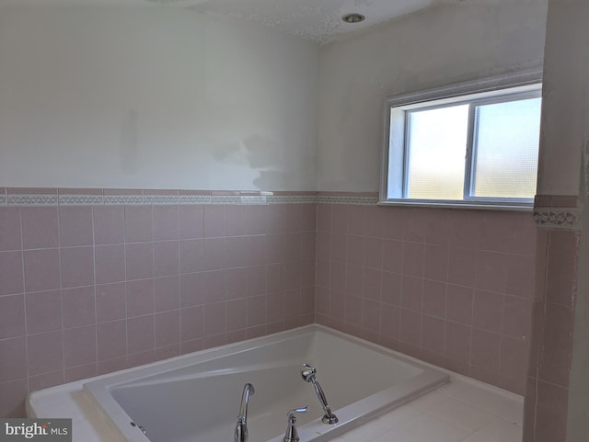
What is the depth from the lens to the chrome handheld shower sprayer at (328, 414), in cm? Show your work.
Opposite edges: (304, 363), (331, 424)
Actual span across the line of sight ~ 29.8 cm
Span in pixels = sqrt((331 - 304)**2 + (424 - 363)**2) = 67 px
Focal length ~ 410 px
Distance = focal length * actual span / span in pixels = 410 * 29.8 / 67 = 182.4 cm
